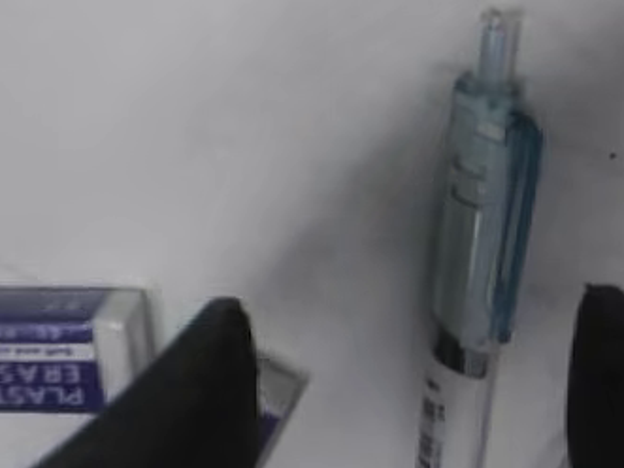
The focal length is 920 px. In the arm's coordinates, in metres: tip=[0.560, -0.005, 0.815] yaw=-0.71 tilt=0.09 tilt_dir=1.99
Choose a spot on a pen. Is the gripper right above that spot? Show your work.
Pen: pixel (468, 246)
Spot straight below the gripper: (429, 246)
Gap right in the image ~ 0.006 m
Gap up in the image ~ 0.000 m
Image right, in the arm's axes = (cos(yaw), sin(yaw)) = (cos(-0.71), sin(-0.71)) = (0.758, -0.652)
Image up, in the arm's axes = (-sin(yaw), cos(yaw)) = (0.652, 0.758)
Move = gap right * image right + gap up * image up = 0.006 * (0.758, -0.652) + 0.000 * (0.652, 0.758) = (0.005, -0.004) m
Goal = tip + move = (0.560, -0.005) + (0.005, -0.004) = (0.565, -0.009) m
Length of the move = sqrt(0.005**2 + (-0.004)**2) = 0.006 m
Lined up (within 0.02 m)? 0.006 < 0.02, so yes
